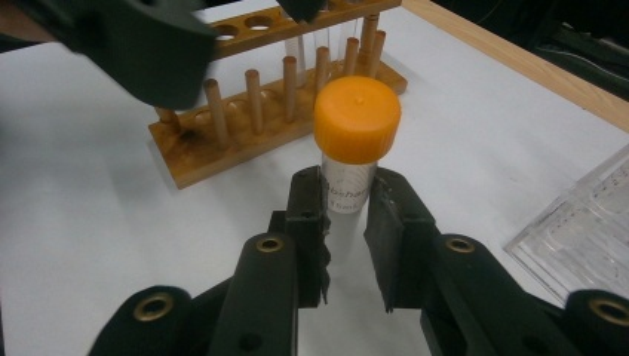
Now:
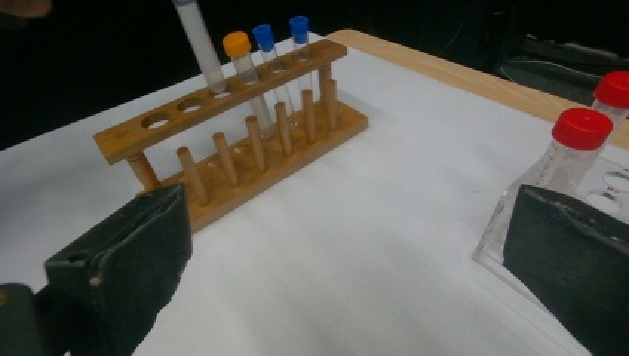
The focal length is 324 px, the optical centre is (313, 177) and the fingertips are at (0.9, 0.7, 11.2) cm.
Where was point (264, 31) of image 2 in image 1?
out of view
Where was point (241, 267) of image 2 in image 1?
[256, 222]
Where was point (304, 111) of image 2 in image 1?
[345, 63]
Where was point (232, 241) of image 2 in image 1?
[248, 192]
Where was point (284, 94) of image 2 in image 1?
[325, 38]
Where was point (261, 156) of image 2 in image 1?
[292, 104]
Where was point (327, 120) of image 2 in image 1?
[364, 77]
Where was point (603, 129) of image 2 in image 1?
out of view
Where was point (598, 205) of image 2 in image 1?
out of view
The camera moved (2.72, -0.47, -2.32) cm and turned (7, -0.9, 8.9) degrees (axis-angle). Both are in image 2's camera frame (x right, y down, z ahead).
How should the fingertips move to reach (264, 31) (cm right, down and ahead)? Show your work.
In image 1: out of view, so can't triangulate
Depth ~ 27.5 cm
Right of the camera = (x - centre x) * depth / focal length = (264 - 313) * 27.5 / 324 = -4.2 cm
Down from the camera = (y - centre y) * depth / focal length = (31 - 177) * 27.5 / 324 = -12.4 cm
From the fingertips = (right, down, depth) - fingertips = (-4.2, -12.4, 27.5) - (0.9, 0.7, 11.2) = (-5.1, -13.1, 16.3) cm
Between the fingers? no
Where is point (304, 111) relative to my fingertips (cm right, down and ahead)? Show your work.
In image 1: (345, 63)
Lens distortion: small
With the camera's turn undone = (345, 63) rotated by (-7, 0.9, -8.9) degrees = (334, 102)
Parallax in x = 334 - 304 = 30 px
Pixels from centre = 334 - 313 = 21 px
Depth = (focal length * move right - pixels from centre * move ahead) / parallax = (324 * 2.72 - 21 * (-2.32)) / 30 = (881.28 - (-48.72)) / 30 = 930 / 30 = 31.0 cm
Right of the camera = (x - centre x) * depth / focal length = (304 - 313) * 31.0 / 324 = -0.9 cm
Down from the camera = (y - centre y) * depth / focal length = (111 - 177) * 31.0 / 324 = -6.3 cm
From the fingertips = (right, down, depth) - fingertips = (-0.9, -6.3, 31.0) - (0.9, 0.7, 11.2) = (-1.8, -7.0, 19.8) cm
Between the fingers? no
